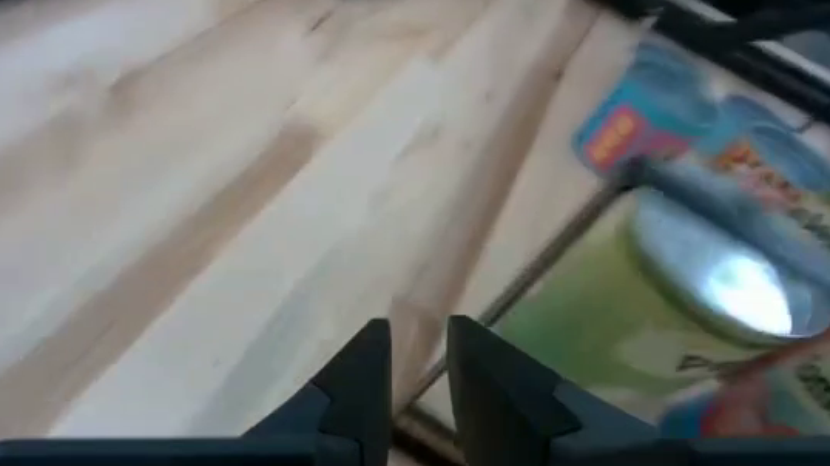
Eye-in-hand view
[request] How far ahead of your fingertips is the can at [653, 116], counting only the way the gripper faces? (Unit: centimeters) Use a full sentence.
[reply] Along the tool axis, the can at [653, 116] sits beyond the tool tip by 22.0 centimeters.
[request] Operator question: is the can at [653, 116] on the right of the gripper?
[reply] Yep
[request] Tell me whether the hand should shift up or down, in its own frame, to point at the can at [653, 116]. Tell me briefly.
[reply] Go up.
